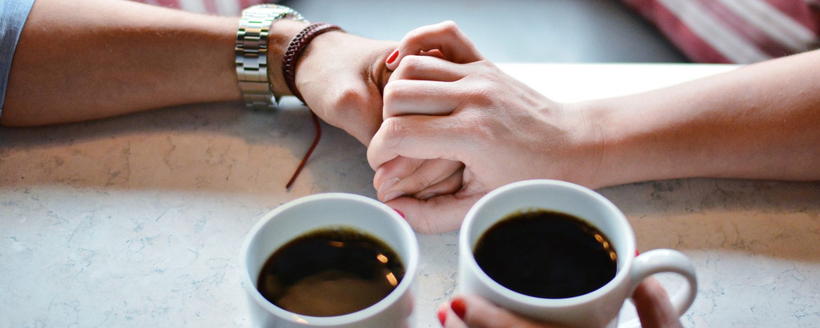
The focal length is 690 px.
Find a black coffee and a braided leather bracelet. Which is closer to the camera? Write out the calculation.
Black coffee: at (331, 272), depth ≈ 29.3 cm
Braided leather bracelet: at (290, 78), depth ≈ 45.0 cm
Comparison: 29.3 < 45.0
Closer to the camera: black coffee
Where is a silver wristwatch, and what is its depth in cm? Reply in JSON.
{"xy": [257, 52], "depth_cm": 45.3}
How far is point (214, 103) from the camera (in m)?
0.471
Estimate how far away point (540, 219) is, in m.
0.303
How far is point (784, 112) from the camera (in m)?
0.381
